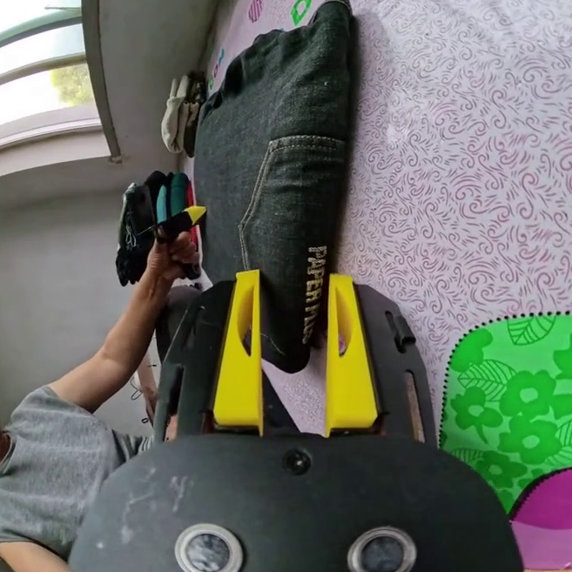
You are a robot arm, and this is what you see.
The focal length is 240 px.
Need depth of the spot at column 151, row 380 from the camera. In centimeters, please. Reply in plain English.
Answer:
It's roughly 148.5 cm from the lens.
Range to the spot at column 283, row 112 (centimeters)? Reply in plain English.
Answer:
Close to 13.7 cm.
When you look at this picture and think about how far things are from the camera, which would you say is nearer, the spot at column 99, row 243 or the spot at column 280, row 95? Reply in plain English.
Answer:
It's the spot at column 280, row 95.
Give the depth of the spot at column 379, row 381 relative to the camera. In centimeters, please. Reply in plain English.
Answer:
Depth: 7.0 cm.
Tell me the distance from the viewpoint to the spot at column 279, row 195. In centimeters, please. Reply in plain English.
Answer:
The camera is 15.4 cm from the spot at column 279, row 195.
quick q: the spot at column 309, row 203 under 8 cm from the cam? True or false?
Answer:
false
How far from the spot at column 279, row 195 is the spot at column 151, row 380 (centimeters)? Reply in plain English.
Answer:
Somewhere around 178.2 cm.
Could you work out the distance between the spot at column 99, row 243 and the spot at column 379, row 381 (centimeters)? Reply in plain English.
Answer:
My estimate is 227.6 cm.
